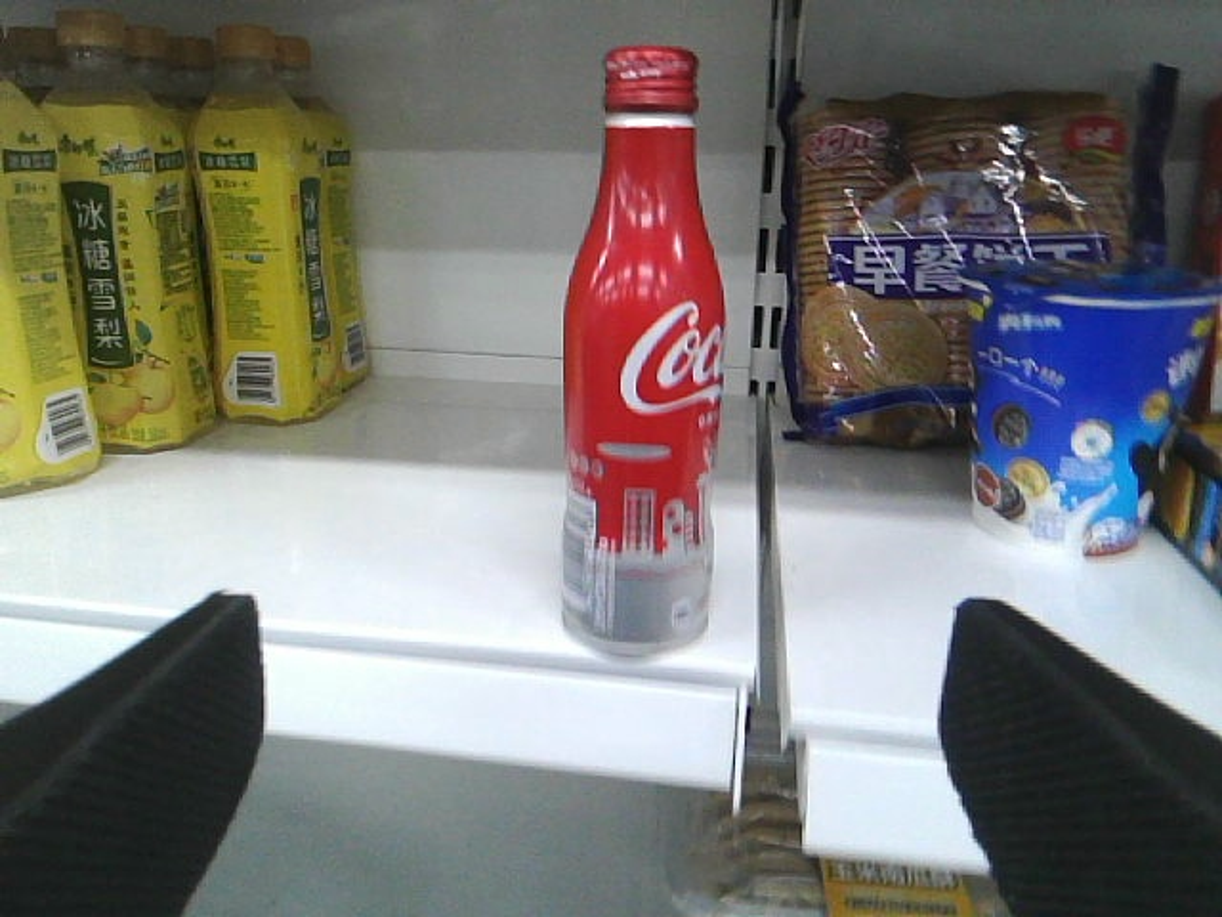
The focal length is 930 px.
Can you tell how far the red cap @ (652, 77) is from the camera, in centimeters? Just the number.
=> 26.5
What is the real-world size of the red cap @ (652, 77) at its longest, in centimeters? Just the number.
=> 2.5
